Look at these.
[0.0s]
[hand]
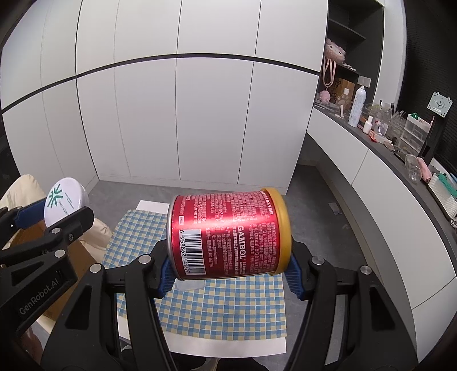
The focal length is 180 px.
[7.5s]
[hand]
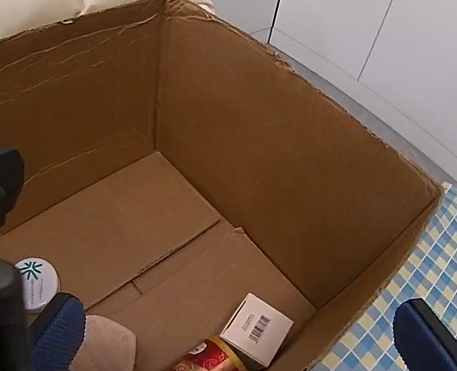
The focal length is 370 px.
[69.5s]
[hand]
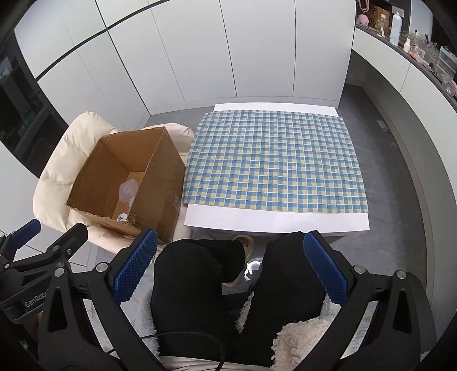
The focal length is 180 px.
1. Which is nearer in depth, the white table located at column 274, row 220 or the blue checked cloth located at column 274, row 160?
the white table
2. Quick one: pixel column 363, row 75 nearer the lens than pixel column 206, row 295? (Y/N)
N
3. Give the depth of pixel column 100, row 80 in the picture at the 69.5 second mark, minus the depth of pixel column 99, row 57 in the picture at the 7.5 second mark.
54.9 centimeters
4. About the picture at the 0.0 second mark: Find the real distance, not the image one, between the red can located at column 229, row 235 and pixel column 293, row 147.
126.6 centimeters
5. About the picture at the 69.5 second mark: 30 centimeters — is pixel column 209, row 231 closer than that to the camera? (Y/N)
N
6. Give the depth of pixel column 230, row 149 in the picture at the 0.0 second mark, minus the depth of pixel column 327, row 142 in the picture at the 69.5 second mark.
69.9 centimeters
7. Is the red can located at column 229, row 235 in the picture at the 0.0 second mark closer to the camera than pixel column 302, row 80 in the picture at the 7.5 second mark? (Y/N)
Y
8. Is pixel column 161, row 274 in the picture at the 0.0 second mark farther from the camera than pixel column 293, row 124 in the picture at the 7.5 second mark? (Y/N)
N
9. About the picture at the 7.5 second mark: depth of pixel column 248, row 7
126.4 centimeters
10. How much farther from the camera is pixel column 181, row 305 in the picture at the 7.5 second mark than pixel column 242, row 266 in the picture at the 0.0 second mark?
27.3 centimeters
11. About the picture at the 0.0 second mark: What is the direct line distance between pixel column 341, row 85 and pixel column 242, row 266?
167.3 centimeters
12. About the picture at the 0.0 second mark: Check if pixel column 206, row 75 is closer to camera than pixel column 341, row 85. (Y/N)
Y
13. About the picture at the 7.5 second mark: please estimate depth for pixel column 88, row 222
39.8 centimeters
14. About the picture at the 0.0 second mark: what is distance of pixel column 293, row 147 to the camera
122.5 centimeters
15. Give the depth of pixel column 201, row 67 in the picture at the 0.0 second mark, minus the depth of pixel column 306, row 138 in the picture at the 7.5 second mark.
61.5 centimeters
